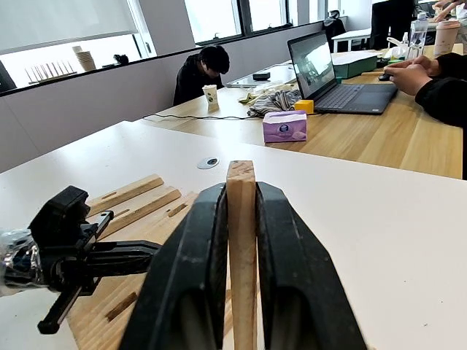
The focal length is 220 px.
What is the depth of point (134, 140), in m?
0.851
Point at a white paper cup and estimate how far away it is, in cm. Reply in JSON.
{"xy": [448, 28], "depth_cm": 92.1}
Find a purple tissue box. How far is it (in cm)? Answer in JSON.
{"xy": [282, 127], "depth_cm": 60.9}
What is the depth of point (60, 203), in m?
0.187
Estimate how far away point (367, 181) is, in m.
0.406
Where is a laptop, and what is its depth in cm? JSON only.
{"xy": [367, 98], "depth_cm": 78.0}
